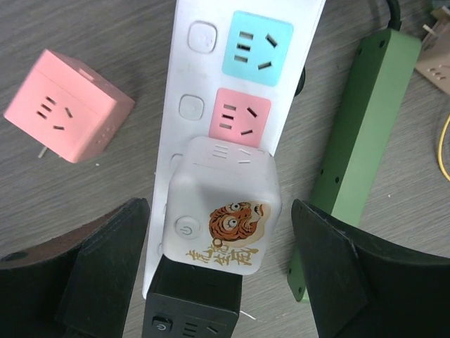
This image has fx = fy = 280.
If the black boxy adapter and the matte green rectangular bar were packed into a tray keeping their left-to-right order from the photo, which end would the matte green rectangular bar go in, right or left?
Right.
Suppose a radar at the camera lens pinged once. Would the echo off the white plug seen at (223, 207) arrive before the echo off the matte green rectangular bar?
Yes.
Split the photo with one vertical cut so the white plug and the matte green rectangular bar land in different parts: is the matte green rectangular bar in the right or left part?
Right.
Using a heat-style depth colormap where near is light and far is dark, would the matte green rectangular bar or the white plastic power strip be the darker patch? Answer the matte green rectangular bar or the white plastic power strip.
The matte green rectangular bar.
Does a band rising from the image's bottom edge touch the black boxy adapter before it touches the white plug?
Yes.
